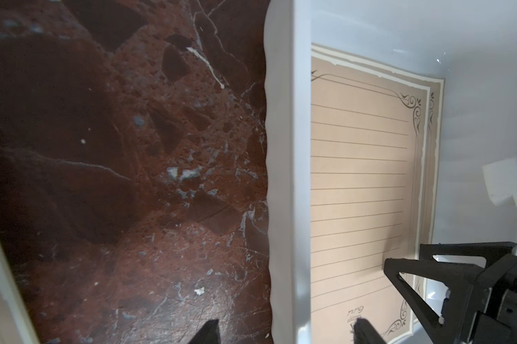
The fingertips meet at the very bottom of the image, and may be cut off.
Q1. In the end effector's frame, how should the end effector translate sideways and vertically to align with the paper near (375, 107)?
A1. 3.1 inches to the right / 2.6 inches up

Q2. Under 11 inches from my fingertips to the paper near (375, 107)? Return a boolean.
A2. true

